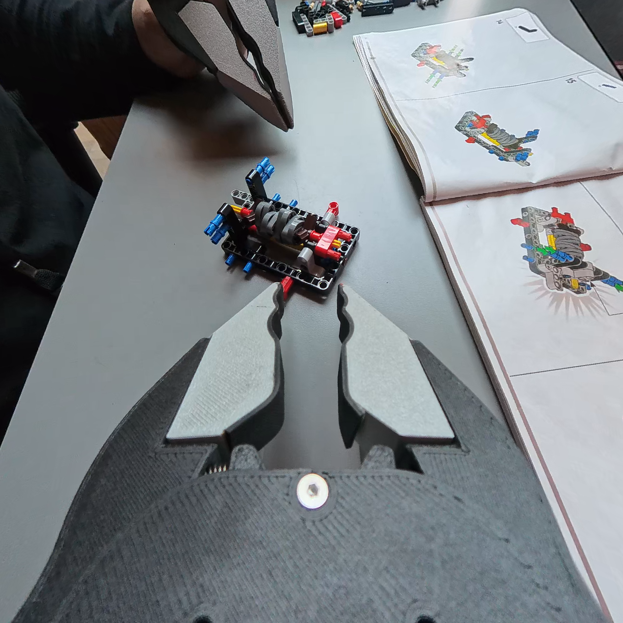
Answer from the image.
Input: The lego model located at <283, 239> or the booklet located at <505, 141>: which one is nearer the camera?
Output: lego model
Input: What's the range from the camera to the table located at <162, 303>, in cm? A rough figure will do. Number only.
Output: 19
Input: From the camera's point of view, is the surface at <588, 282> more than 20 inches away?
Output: Nope
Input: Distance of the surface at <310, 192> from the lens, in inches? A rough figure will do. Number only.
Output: 9
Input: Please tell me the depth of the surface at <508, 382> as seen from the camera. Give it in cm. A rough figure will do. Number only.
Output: 14
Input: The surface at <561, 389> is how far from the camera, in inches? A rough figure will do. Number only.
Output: 6
